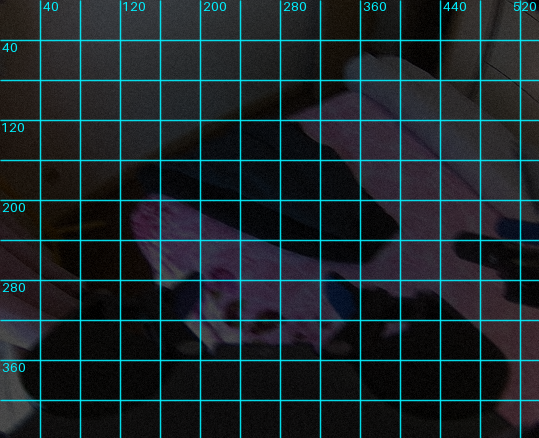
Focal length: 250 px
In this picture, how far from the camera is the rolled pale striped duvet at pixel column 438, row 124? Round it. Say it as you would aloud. twenty-four inches
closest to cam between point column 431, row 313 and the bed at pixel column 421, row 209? point column 431, row 313
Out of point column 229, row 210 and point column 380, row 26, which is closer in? point column 229, row 210
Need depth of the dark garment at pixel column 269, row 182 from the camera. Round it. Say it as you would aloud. eighteen inches
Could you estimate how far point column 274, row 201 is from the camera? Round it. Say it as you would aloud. eighteen inches
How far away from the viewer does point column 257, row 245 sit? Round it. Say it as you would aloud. nineteen inches
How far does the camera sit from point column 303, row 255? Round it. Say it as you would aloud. eighteen inches
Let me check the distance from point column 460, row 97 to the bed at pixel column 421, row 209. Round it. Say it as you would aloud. twenty-five inches
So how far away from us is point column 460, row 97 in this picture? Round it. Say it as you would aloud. twenty-eight inches
